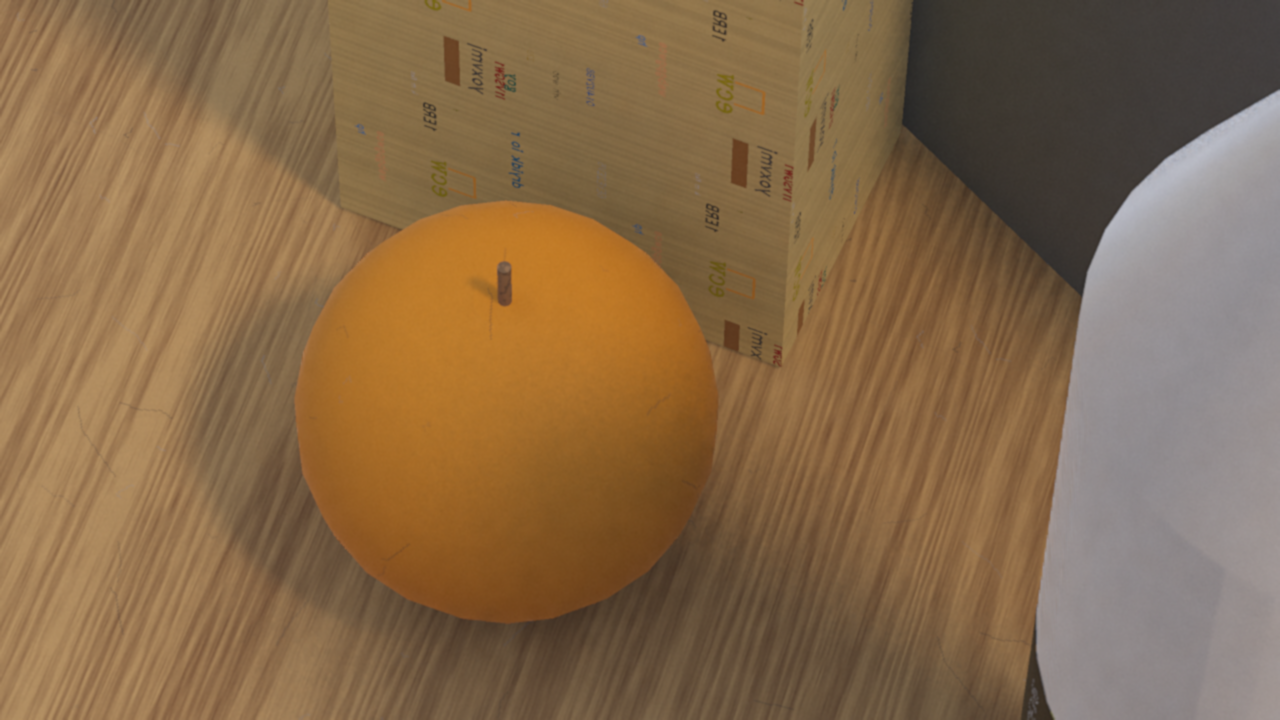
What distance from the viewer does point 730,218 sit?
0.938m

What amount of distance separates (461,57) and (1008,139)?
110 mm

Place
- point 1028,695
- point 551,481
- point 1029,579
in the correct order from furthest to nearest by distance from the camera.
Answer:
1. point 1029,579
2. point 551,481
3. point 1028,695

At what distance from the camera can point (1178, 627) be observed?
69.2cm

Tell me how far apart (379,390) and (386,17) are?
8.0cm

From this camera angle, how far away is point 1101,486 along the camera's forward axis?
69.2cm

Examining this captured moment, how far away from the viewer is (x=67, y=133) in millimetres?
1000

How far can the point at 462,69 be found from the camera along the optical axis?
93.6cm

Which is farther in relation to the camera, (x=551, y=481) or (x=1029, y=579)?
(x=1029, y=579)

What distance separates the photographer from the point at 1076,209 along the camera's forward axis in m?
0.963

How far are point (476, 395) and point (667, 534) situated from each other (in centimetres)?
4.9

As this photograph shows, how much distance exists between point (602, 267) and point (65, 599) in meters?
0.122

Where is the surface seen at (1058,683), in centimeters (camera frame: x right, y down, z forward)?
(6.1, 4.7, 74.1)

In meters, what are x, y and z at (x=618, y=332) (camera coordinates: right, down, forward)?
(-0.004, -0.005, 0.895)

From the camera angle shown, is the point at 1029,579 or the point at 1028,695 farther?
the point at 1029,579

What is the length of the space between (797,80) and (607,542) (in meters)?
0.088

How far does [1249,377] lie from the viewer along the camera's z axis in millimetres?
662

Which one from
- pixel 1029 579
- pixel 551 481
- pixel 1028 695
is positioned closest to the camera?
pixel 1028 695

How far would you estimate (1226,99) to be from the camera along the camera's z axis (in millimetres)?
895

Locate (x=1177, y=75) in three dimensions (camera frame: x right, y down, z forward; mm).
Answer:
(95, -51, 904)

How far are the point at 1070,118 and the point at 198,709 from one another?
7.66 inches

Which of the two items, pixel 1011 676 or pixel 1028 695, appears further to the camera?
pixel 1011 676

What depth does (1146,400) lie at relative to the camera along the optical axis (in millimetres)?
677
